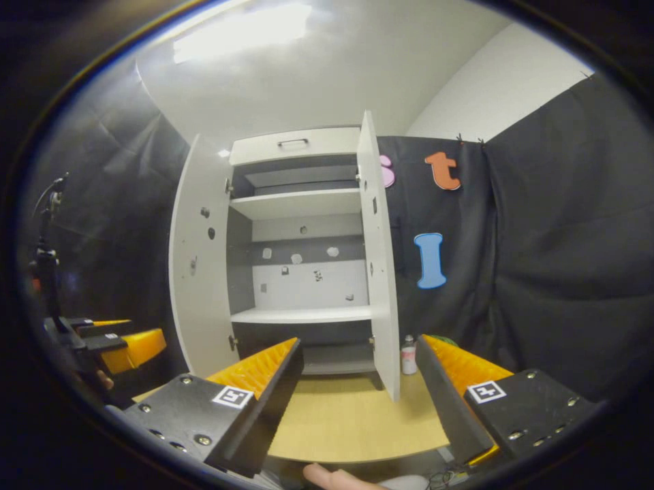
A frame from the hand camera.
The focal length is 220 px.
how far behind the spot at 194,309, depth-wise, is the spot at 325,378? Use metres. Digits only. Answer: 0.287
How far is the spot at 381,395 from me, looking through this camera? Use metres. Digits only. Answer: 0.559
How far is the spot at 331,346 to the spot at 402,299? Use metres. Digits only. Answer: 0.432
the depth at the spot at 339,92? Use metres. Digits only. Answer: 1.627
